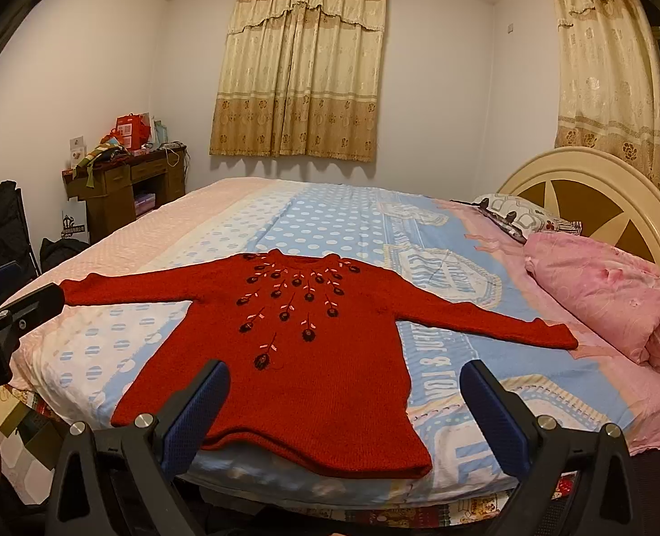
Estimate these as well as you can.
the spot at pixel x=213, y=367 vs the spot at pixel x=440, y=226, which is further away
I'd go with the spot at pixel x=440, y=226.
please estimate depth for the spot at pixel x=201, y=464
It's roughly 19.5 cm from the lens.
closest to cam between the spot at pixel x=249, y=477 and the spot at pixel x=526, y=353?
The spot at pixel x=249, y=477, I think.
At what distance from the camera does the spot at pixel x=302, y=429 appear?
The camera is 22.3 cm from the spot at pixel x=302, y=429.
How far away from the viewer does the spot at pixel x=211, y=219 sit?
86.0 cm or so.
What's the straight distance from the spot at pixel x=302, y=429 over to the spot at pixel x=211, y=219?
Close to 79.9 cm.
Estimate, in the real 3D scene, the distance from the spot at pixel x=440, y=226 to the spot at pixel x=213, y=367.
Estimated: 105.1 cm.
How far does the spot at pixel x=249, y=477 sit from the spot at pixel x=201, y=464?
Around 5.0 cm.
